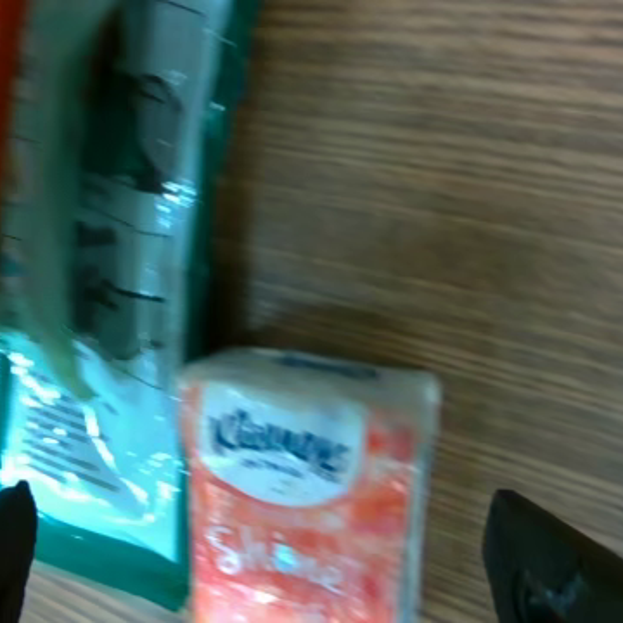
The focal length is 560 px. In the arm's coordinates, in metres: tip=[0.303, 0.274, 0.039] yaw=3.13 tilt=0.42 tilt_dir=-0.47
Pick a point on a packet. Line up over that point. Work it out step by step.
Packet: pixel (308, 426)
Where the gripper would land: (297, 459)
Gap right in the image ~ 0.002 m
Gap up in the image ~ 0.007 m
Image right, in the arm's axes = (cos(yaw), sin(yaw)) = (cos(3.13), sin(3.13)) = (-1.000, 0.012)
Image up, in the arm's axes = (-sin(yaw), cos(yaw)) = (-0.012, -1.000)
Move = gap right * image right + gap up * image up = 0.002 * (-1.000, 0.012) + 0.007 * (-0.012, -1.000) = (-0.002, -0.007) m
New position = tip + move = (0.303, 0.274) + (-0.002, -0.007) = (0.301, 0.267) m
Distance to move = sqrt((-0.002)**2 + (-0.007)**2) = 0.007 m
Lined up already (within 0.02 m)? 0.007 < 0.02, so yes
